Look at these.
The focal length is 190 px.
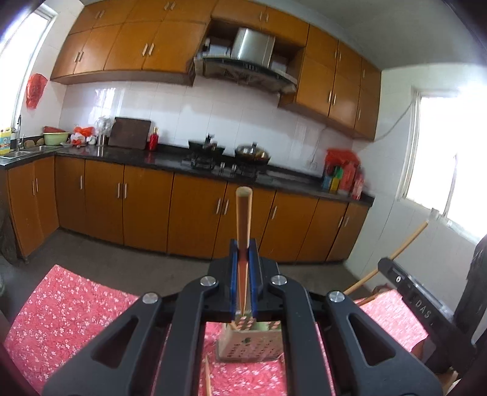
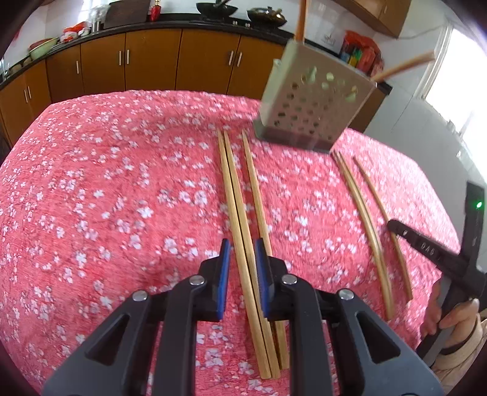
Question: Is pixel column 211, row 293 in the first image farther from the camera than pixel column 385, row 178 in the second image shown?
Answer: nope

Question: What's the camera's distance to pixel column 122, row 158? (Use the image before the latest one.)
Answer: 45.2 inches

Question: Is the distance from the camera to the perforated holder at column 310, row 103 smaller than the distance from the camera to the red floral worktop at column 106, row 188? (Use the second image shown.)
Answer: nope

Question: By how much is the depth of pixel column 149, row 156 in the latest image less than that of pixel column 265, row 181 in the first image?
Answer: 50.0 inches

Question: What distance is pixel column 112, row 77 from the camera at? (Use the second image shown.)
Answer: 34.1 inches

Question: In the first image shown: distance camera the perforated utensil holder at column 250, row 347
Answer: 9.5 inches

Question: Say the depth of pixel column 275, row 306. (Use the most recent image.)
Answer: 2.6 inches

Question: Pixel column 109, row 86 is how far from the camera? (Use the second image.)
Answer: 35.5 inches

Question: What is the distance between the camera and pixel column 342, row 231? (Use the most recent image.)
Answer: 7.4 inches

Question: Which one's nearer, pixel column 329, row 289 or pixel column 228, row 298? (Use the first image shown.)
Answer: pixel column 228, row 298

